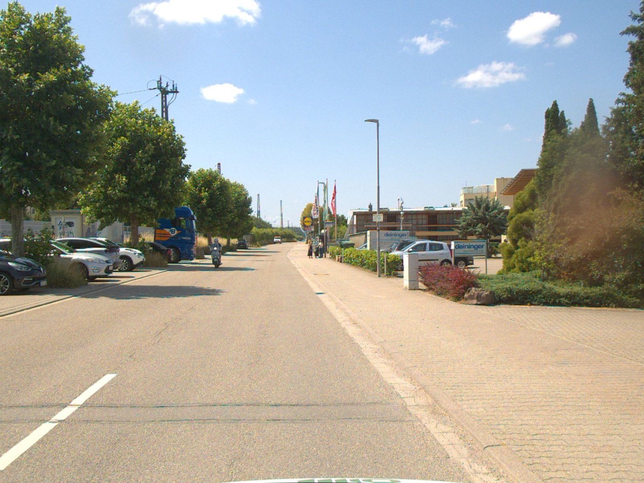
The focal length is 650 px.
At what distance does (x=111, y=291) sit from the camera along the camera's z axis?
19.7m

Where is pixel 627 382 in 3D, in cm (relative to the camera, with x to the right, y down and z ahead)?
(325, 143, 696)

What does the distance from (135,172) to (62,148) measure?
15144 mm

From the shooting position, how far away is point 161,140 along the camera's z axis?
1408 inches

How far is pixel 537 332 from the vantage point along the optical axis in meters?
10.7

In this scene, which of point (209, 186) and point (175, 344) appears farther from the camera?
point (209, 186)

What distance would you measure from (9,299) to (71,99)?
6114 mm

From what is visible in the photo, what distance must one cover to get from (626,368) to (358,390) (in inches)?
133

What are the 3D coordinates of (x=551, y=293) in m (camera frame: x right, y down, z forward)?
(5.33, 1.16, 15.18)

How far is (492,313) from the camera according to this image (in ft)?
44.4

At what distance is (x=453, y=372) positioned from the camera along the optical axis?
7.31 metres

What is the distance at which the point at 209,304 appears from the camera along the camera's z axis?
623 inches

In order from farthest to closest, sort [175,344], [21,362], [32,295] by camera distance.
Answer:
[32,295] → [175,344] → [21,362]

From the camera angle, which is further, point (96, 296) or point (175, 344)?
point (96, 296)

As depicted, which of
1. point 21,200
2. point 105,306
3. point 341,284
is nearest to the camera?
point 105,306

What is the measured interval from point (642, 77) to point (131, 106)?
90.6 feet

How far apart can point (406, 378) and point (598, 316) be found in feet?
24.5

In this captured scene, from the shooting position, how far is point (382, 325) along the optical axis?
11690mm

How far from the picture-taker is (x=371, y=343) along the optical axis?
9790 mm

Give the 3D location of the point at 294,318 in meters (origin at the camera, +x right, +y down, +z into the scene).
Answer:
(-0.56, 1.46, 12.95)

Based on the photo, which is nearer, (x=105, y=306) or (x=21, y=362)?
(x=21, y=362)

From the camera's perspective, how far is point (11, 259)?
18.0 m

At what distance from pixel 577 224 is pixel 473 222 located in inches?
1289
